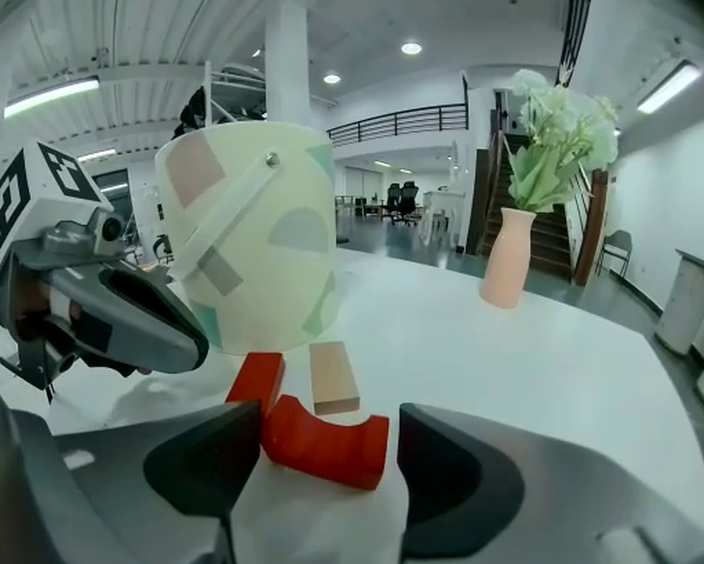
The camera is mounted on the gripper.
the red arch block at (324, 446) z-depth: 7.8 centimeters
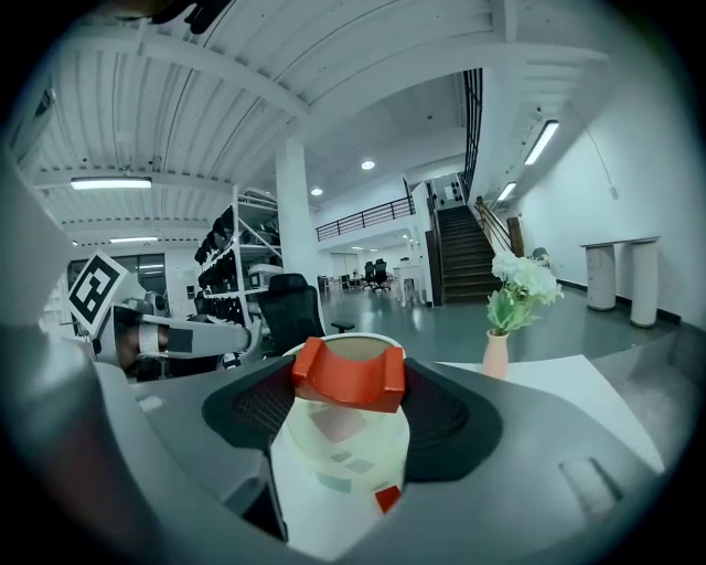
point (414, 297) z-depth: 338.4 centimeters
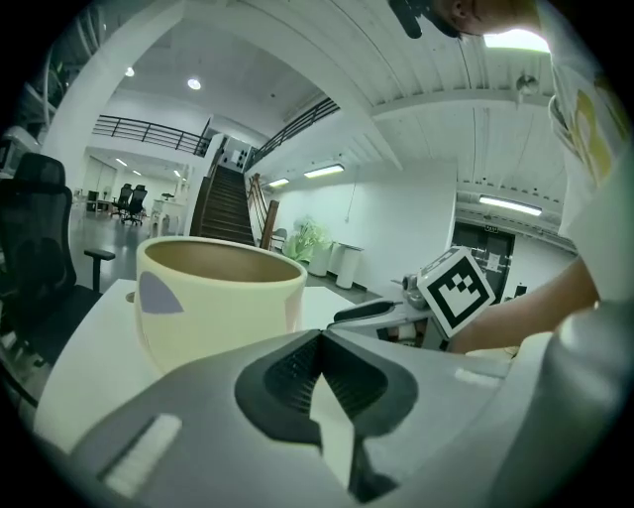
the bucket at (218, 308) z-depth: 7.5 centimeters
